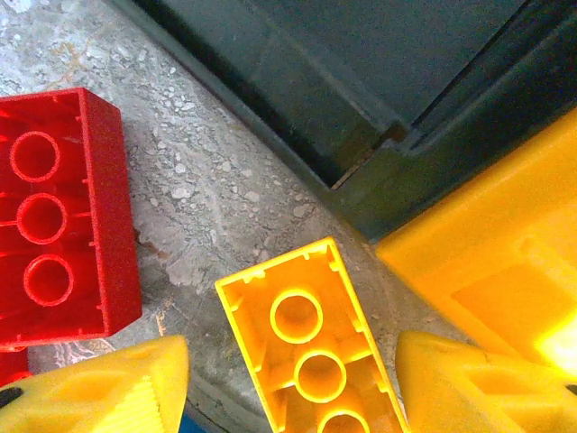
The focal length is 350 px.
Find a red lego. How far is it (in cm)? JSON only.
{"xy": [70, 288], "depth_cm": 8.9}
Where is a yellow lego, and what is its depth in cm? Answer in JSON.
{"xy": [293, 310], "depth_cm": 9.4}
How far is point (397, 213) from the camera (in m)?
0.106
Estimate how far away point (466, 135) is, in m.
0.102
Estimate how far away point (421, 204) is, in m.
0.105
